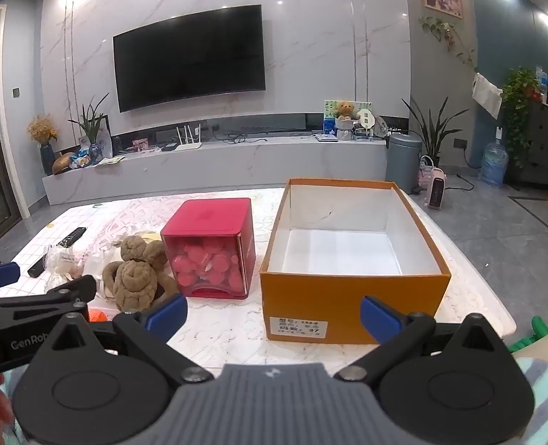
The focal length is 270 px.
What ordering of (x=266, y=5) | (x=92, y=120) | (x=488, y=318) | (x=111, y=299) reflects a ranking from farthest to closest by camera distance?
1. (x=92, y=120)
2. (x=266, y=5)
3. (x=111, y=299)
4. (x=488, y=318)

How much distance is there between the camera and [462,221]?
1308 mm

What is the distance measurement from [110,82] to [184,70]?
2.303ft

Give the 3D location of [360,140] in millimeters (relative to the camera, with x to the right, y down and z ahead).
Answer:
(602, -578, 1763)

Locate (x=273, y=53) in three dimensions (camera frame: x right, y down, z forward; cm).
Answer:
(-0.7, -120.6, 164.6)

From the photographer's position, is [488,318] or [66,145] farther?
[66,145]

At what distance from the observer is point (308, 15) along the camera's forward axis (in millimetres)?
1491

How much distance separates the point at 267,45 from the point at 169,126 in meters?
0.968

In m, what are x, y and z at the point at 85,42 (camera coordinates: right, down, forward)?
(-1.609, -1.568, 1.463)

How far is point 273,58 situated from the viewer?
166.4cm

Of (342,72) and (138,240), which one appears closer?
(138,240)

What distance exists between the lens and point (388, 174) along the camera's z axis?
172.2 cm

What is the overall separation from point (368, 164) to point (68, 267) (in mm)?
1822

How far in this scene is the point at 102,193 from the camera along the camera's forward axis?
1908 mm

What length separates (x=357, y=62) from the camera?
165.8 cm

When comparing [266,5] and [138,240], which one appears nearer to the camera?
[138,240]

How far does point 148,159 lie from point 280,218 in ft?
5.721

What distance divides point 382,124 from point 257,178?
1.034 m

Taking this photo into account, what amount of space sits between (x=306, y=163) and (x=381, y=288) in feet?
5.356

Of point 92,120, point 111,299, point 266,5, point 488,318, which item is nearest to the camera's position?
point 488,318

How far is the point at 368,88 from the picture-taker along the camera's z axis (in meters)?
1.753

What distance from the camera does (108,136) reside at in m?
1.886

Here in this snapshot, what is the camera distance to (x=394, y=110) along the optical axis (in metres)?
1.823
